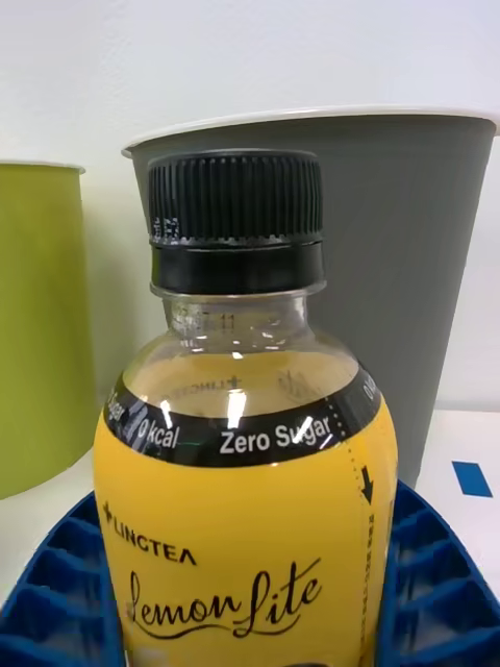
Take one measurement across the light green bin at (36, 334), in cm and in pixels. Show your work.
Actual span ≈ 23.2 cm
Edges: (49, 479), (50, 164)
Span in pixels = √((50 − 49)² + (479 − 164)²) = 315 px
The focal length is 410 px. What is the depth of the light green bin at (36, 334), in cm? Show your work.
Depth = focal length × actual span ÷ span in pixels = 410 × 23.2 ÷ 315 = 30.2 cm
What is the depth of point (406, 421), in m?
0.222
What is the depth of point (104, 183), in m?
0.371
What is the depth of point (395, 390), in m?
0.207
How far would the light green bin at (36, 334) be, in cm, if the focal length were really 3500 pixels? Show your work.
Depth = focal length × actual span ÷ span in pixels = 3500 × 23.2 ÷ 315 = 257.8 cm
